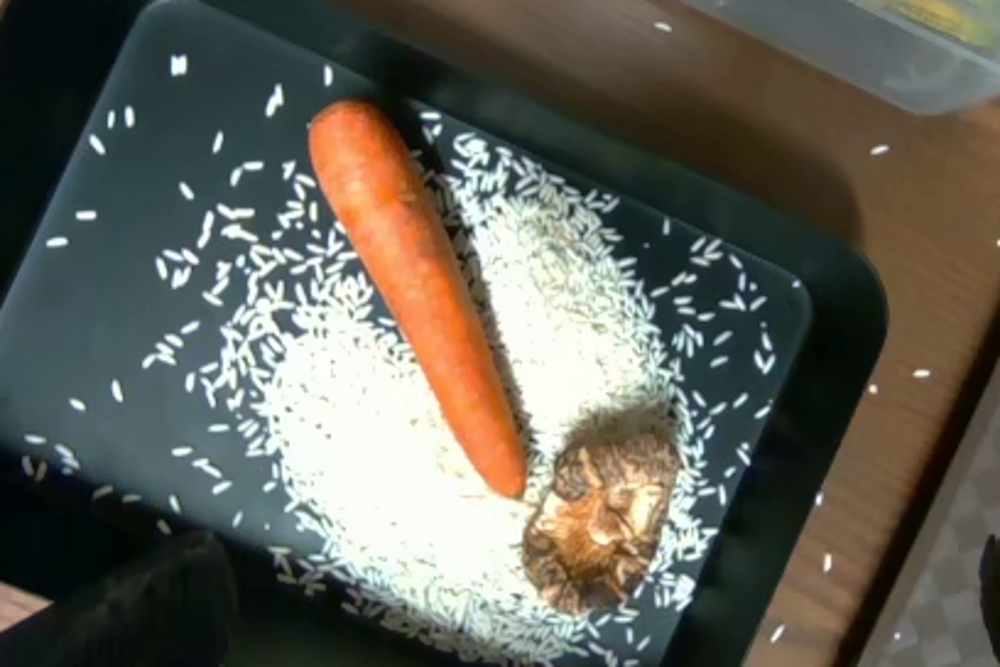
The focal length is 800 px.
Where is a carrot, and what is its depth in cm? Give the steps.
Pixel: (363, 165)
Edges: (332, 105), (523, 489)
Span in pixels = sqrt((523 - 332)^2 + (489 - 105)^2) = 429 px
Actual span: about 13.3 cm
Distance from the camera = focal length * actual span / span in pixels = 800 * 13.3 / 429 = 24.8 cm
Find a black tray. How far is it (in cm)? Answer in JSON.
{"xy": [30, 315], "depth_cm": 25.5}
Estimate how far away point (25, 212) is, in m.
0.250
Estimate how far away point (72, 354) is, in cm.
25.7
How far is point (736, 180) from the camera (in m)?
0.280
